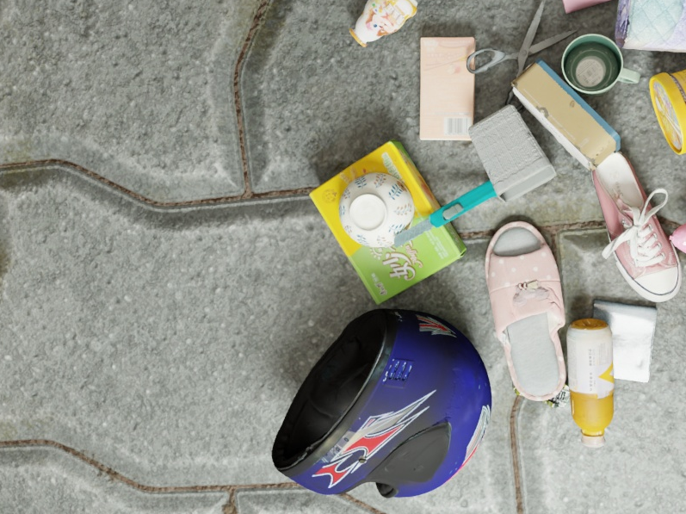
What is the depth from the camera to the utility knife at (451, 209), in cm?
118.4
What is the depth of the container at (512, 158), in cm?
117.3
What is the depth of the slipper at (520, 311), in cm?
119.9
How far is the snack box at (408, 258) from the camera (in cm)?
122.8
